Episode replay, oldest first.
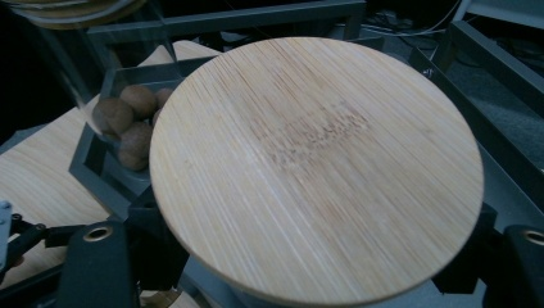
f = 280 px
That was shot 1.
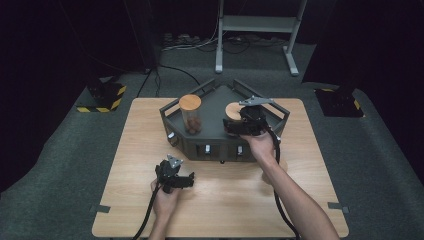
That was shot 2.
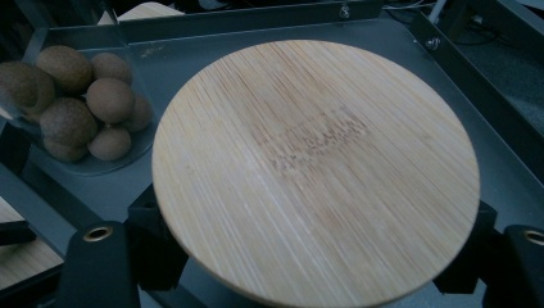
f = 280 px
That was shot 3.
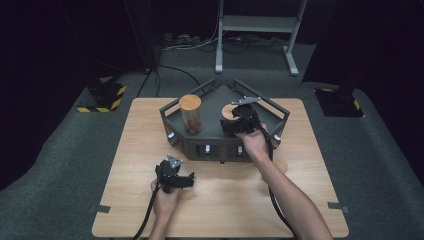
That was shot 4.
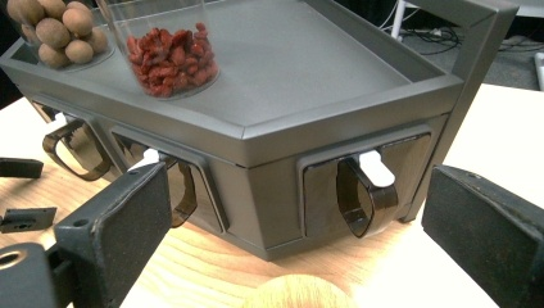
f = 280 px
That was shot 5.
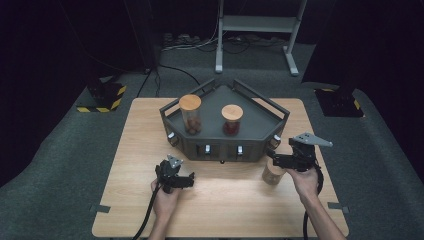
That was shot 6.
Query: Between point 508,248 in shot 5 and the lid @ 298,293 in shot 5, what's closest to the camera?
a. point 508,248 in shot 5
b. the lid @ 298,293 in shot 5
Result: a
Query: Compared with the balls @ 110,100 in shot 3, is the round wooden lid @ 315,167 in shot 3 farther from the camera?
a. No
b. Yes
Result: a
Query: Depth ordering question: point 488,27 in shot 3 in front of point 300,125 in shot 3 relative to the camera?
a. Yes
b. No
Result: b
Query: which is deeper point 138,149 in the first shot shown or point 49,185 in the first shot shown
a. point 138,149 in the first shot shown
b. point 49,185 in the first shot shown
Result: b
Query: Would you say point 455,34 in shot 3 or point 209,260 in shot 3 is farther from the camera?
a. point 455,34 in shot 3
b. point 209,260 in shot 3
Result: a
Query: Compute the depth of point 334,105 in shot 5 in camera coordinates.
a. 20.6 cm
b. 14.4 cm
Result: b
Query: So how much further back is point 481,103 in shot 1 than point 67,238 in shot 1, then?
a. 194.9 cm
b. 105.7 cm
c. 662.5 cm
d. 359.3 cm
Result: b
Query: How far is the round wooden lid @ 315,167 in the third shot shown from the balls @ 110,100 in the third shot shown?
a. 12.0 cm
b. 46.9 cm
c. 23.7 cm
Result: a
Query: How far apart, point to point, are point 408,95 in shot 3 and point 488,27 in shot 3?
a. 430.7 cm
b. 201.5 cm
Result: b
